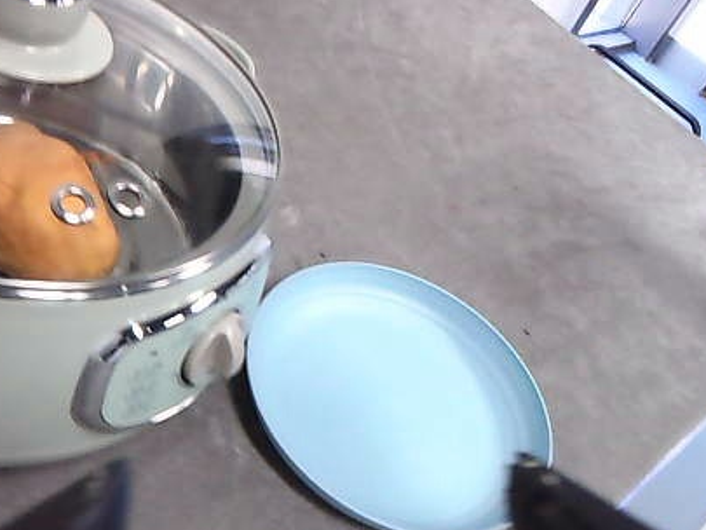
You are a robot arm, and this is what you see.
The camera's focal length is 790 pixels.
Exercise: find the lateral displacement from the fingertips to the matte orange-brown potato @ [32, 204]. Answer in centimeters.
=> left: 12.9
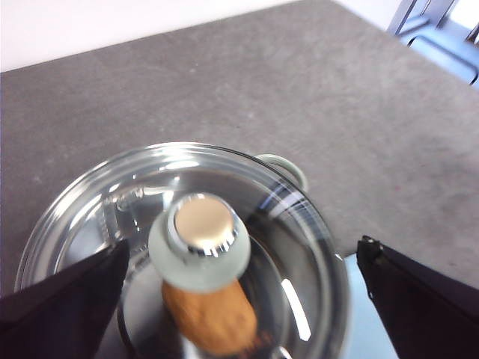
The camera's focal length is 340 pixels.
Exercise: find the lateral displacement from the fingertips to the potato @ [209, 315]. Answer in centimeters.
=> left: 2.8
